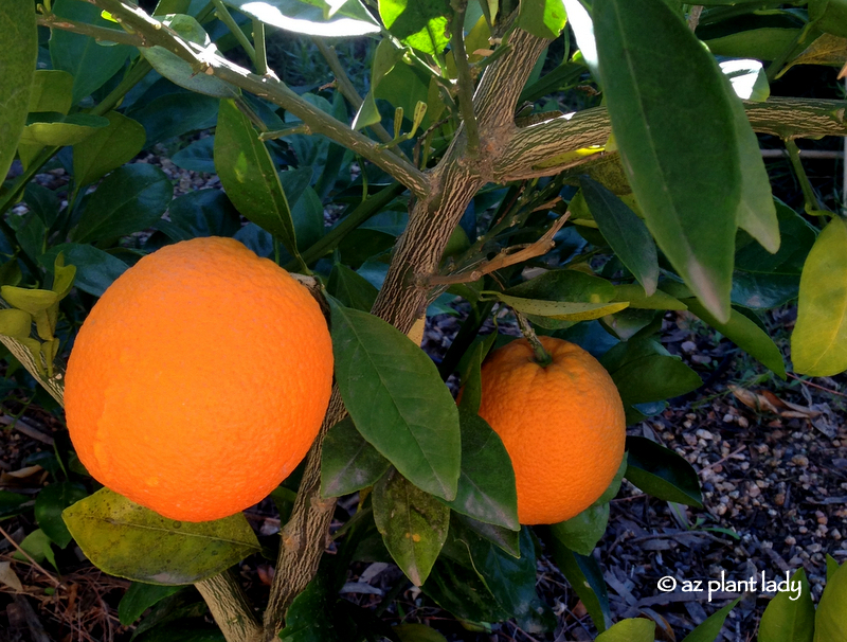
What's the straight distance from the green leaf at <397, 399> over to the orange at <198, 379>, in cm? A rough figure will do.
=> 7
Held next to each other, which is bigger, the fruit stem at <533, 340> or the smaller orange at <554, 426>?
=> smaller orange
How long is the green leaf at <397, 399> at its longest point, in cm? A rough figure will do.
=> 8
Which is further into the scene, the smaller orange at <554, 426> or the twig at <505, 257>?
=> smaller orange
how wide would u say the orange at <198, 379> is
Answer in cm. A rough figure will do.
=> 8
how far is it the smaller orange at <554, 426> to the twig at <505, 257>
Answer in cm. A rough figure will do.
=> 9
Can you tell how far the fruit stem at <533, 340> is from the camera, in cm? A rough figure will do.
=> 43
